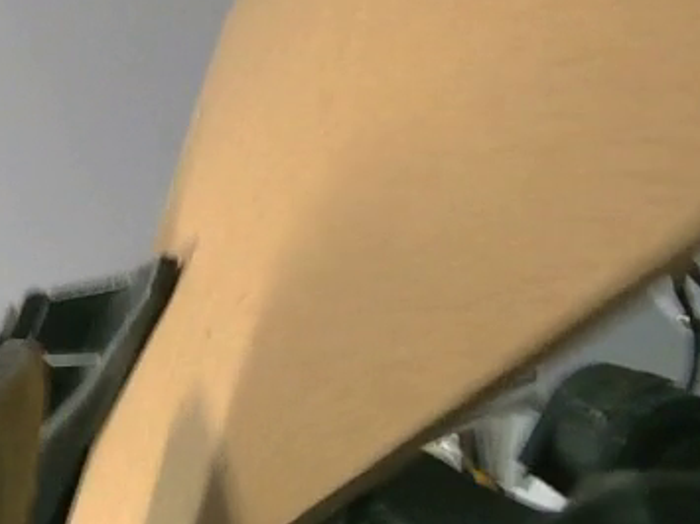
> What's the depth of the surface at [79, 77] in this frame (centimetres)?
51
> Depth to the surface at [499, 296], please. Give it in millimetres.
83
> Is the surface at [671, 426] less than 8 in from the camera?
no
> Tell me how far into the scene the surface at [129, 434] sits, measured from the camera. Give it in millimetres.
187
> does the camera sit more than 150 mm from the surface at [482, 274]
no
